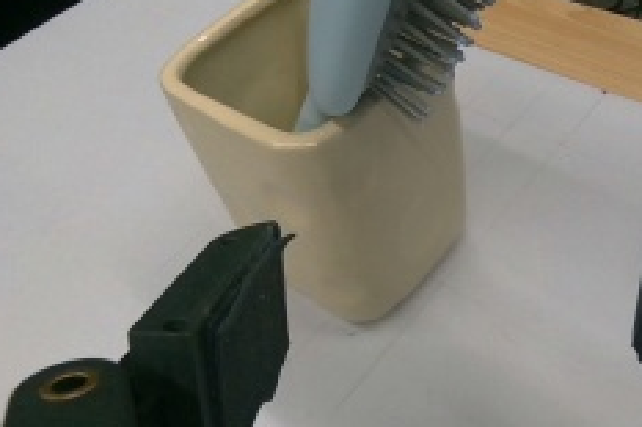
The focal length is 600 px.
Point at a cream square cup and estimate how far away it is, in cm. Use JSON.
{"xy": [356, 183], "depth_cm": 18.9}
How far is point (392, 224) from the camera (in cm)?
21.4
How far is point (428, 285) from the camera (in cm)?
26.5
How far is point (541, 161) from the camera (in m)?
0.302
